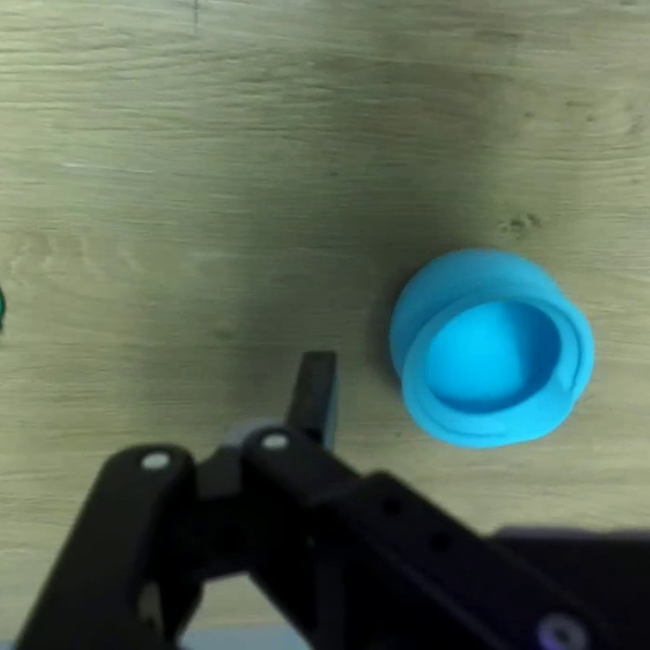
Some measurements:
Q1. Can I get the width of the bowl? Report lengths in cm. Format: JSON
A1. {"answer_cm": 10.0}

